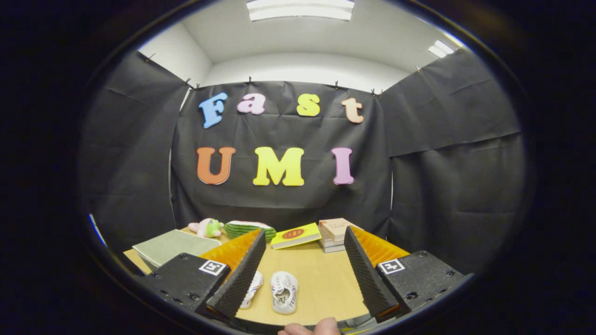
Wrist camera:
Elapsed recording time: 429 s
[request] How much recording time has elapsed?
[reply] 429 seconds
[request] Find which of pixel (x=284, y=152) and pixel (x=196, y=257) lies farther from the camera.
[reply] Pixel (x=284, y=152)
[request] Looking at this photo, what's the depth of the wooden table seen at (x=321, y=279) (inches)?
[reply] About 15.4 inches
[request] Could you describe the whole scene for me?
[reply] A gripper with two open jaws reaches over a light wooden table that has small white shoes, a yellow box, a green striped item and a few other things on it. Black cloth hangs around the table as a backdrop, with colorful letters spelling "Fast UMI" on it. There are bright lights on the white ceiling above.
[request] In this picture, how far from the camera is pixel (x=194, y=194) (inches)?
[reply] About 38.5 inches
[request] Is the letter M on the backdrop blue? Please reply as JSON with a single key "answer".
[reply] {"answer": "no"}
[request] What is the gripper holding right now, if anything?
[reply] Nothing; its jaws are open.
